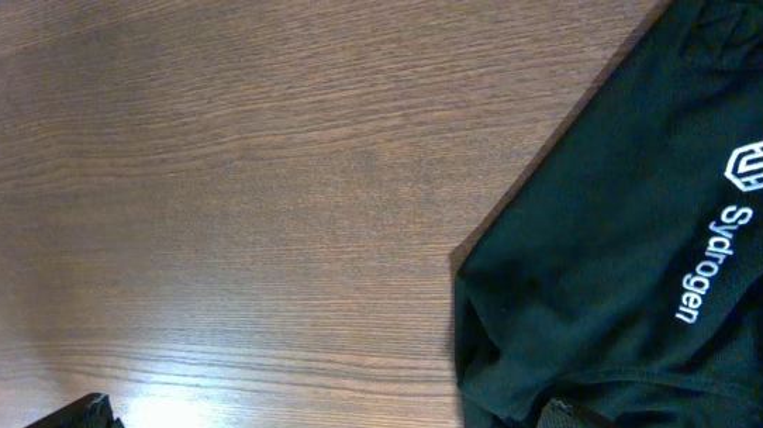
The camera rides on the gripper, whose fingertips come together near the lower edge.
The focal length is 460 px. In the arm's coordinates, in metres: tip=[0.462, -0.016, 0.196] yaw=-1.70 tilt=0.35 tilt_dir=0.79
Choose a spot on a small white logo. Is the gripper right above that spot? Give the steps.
Small white logo: pixel (755, 162)
Spot straight below the gripper: (420, 241)
Gap right in the image ≈ 0.158 m
Gap up in the image ≈ 0.051 m
Image right, in the arm's axes = (cos(yaw), sin(yaw)) = (cos(-1.70), sin(-1.70)) = (-0.129, -0.992)
Image up, in the arm's axes = (-sin(yaw), cos(yaw)) = (0.992, -0.129)
Move = gap right · image right + gap up · image up = 0.158 · (-0.129, -0.992) + 0.051 · (0.992, -0.129) = (0.030, -0.163) m
New position = tip + move = (0.462, -0.016) + (0.030, -0.163) = (0.492, -0.179) m
Length of the move = √(0.030² + (-0.163)²) = 0.166 m
Lined up (within 0.02 m)? 0.166 ≥ 0.02, so no
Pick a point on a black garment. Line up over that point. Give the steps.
Black garment: pixel (620, 275)
Spot straight below the gripper: (420, 241)
Gap right in the image ≈ 0.109 m
Gap up in the image ≈ -0.011 m
Image right, in the arm's axes = (cos(yaw), sin(yaw)) = (cos(-1.70), sin(-1.70)) = (-0.129, -0.992)
Image up, in the arm's axes = (-sin(yaw), cos(yaw)) = (0.992, -0.129)
Move = gap right · image right + gap up · image up = 0.109 · (-0.129, -0.992) + (-0.011) · (0.992, -0.129) = (-0.025, -0.107) m
New position = tip + move = (0.462, -0.016) + (-0.025, -0.107) = (0.437, -0.123) m
Length of the move = √((-0.025)² + (-0.107)²) = 0.110 m
Lined up to begin with (within 0.02 m)? 0.110 ≥ 0.02, so no
